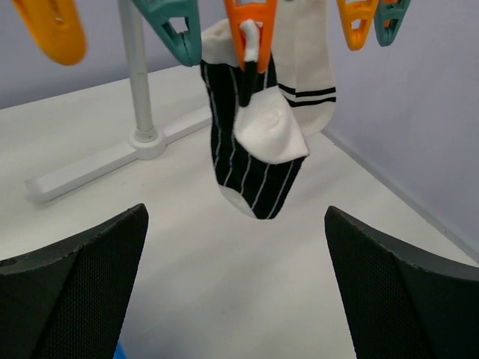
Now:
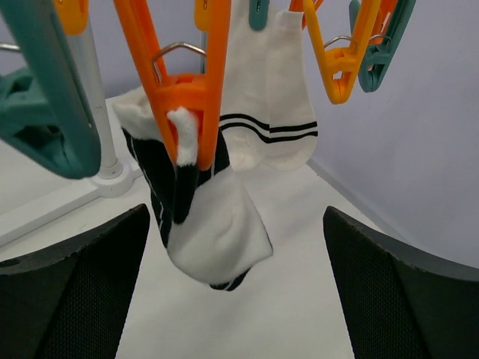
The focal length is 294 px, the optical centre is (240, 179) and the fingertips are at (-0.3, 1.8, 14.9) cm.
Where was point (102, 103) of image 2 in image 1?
[144, 73]
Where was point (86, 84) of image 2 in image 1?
[131, 53]
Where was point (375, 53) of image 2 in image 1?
[390, 9]
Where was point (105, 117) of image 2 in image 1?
[146, 85]
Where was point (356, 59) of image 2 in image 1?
[371, 8]
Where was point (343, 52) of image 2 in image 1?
[361, 4]
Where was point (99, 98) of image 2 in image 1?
[142, 67]
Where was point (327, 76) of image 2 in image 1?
[346, 25]
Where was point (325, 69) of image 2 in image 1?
[345, 18]
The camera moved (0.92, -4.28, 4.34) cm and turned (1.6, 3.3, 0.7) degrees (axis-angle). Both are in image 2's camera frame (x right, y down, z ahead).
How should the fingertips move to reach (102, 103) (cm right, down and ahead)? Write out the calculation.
Match in image 1: (144, 73)
Lens distortion: small
Corrected for the turn = (144, 73) rotated by (-1.6, -3.3, -0.7) degrees = (125, 81)
Shift in x = 125 - 102 = 23 px
Pixels from centre = 125 - 240 = -115 px
Depth = (focal length × move right - pixels from centre × move ahead) / shift = (294 × 0.92 - (-115) × 4.34) / 23 = (270.48 - (-499.1)) / 23 = 769.58 / 23 = 33.5 cm
Right of the camera ≈ -15.9 cm
Down from the camera ≈ -8.7 cm
Offset = (right, down, depth) - fingertips = (-15.9, -8.7, 33.5) - (-0.3, 1.8, 14.9) = (-15.6, -10.5, 18.6) cm
Would closing now pinch that exact spot? no
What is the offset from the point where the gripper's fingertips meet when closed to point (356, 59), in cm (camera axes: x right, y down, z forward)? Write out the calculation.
Match in image 1: (371, 8)
Lens distortion: small
Corrected for the turn = (371, 8) rotated by (-1.6, -3.3, -0.7) degrees = (347, 21)
Shift in y = 21 - 59 = -38 px
Pixels from centre = 21 - 179 = -158 px
Depth = (focal length × move down - pixels from centre × move ahead) / shift = (294 × (-4.28) - (-158) × 4.34) / (-38) = (-1258.32 - (-685.72)) / (-38) = -572.6 / (-38) = 15.1 cm
Right of the camera = (x - centre x) × depth / focal length = (356 - 240) × 15.1 / 294 = 6.0 cm
Down from the camera = (y - centre y) × depth / focal length = (59 - 179) × 15.1 / 294 = -6.2 cm
Offset = (right, down, depth) - fingertips = (6.0, -6.2, 15.1) - (-0.3, 1.8, 14.9) = (6.3, -8.0, 0.2) cm
Would closing now pinch that exact spot? no
